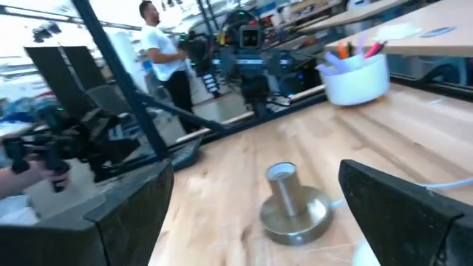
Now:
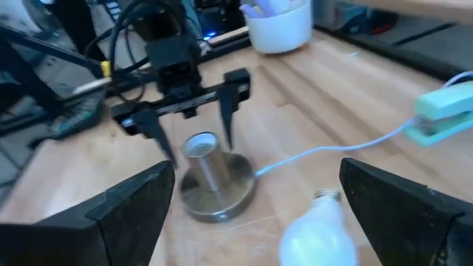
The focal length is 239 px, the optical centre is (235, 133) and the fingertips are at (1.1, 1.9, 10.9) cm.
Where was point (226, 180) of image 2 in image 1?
[303, 208]
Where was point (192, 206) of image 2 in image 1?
[271, 228]
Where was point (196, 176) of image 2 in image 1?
[276, 201]
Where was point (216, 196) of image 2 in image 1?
[293, 220]
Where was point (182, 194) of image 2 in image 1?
[263, 218]
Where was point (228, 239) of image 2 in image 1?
[303, 259]
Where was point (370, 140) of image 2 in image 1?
[459, 180]
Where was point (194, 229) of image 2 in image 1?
[273, 249]
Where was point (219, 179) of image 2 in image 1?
[296, 206]
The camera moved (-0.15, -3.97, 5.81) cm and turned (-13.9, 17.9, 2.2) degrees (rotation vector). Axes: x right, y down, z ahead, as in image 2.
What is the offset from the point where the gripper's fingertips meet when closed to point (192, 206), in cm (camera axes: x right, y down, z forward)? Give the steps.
Same point in image 1: (271, 228)
Lens distortion: small
Without the rotation = (271, 228) rotated by (13.9, -17.9, -2.2) degrees = (198, 165)
Parallax in y = 165 - 206 = -41 px
Pixels from centre = 165 - 133 = 32 px
Depth = (focal length * move down - pixels from centre * move ahead) / parallax = (239 * (-3.97) - 32 * 5.81) / (-41) = (-948.83 - 185.92) / (-41) = -1134.75 / (-41) = 27.7 cm
Right of the camera = (x - centre x) * depth / focal length = (192 - 235) * 27.7 / 239 = -5.0 cm
Down from the camera = (y - centre y) * depth / focal length = (206 - 133) * 27.7 / 239 = 8.5 cm
From the fingertips = (right, down, depth) - fingertips = (-5.0, 8.5, 27.7) - (1.1, 1.9, 10.9) = (-6.1, 6.6, 16.8) cm
Between the fingers? no
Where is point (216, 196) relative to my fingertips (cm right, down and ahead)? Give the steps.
Same point in image 1: (293, 220)
Lens distortion: small
Without the rotation = (293, 220) rotated by (13.9, -17.9, -2.2) degrees = (218, 156)
Parallax in y = 156 - 196 = -40 px
Pixels from centre = 156 - 133 = 23 px
Depth = (focal length * move down - pixels from centre * move ahead) / parallax = (239 * (-3.97) - 23 * 5.81) / (-40) = (-948.83 - 133.63) / (-40) = -1082.46 / (-40) = 27.1 cm
Right of the camera = (x - centre x) * depth / focal length = (216 - 235) * 27.1 / 239 = -2.2 cm
Down from the camera = (y - centre y) * depth / focal length = (196 - 133) * 27.1 / 239 = 7.1 cm
From the fingertips = (right, down, depth) - fingertips = (-2.2, 7.1, 27.1) - (1.1, 1.9, 10.9) = (-3.3, 5.2, 16.2) cm
Between the fingers? no
